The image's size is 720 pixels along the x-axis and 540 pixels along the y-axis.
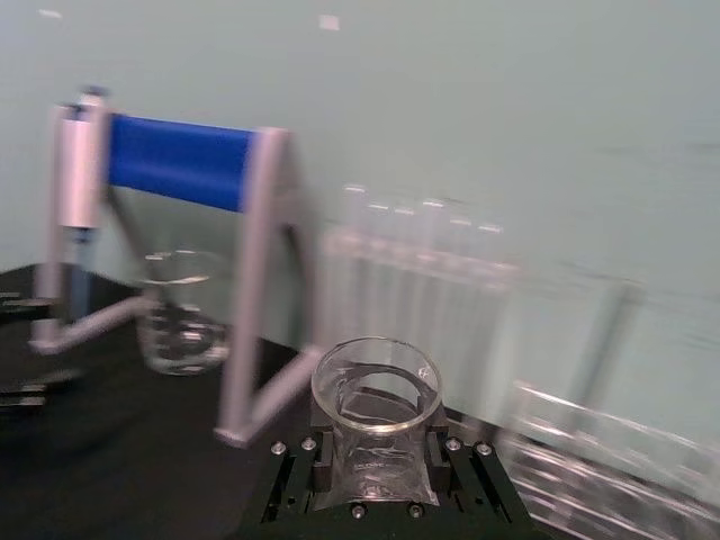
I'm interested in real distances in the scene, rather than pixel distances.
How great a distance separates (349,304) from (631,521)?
28.8cm

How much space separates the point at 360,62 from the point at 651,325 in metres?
0.327

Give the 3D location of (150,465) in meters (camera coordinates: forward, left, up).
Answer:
(0.375, 0.177, -0.167)

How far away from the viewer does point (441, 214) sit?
1.130 feet

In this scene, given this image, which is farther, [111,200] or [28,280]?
[28,280]

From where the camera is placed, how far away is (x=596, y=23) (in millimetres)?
300

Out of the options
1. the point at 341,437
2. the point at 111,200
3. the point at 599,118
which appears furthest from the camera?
the point at 111,200

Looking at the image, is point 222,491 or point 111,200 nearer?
point 222,491

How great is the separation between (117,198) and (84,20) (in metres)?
0.226

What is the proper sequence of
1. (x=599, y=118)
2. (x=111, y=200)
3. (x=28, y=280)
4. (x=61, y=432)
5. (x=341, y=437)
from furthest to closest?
(x=28, y=280)
(x=111, y=200)
(x=61, y=432)
(x=599, y=118)
(x=341, y=437)

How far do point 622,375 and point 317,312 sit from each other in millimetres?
292

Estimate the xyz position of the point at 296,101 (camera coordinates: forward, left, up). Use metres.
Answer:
(0.436, 0.060, 0.166)

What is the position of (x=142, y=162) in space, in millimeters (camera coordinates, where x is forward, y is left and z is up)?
(422, 206, 103)

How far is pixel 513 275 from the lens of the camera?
388 mm

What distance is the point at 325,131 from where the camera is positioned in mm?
432

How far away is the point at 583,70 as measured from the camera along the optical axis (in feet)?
1.026

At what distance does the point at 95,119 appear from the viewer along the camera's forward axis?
42.2 cm

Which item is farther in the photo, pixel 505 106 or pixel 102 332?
pixel 102 332

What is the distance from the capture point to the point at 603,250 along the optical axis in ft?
1.135

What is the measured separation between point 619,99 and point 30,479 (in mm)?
534

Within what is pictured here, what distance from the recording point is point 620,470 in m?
0.380

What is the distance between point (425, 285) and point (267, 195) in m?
0.173

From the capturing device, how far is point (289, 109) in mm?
443
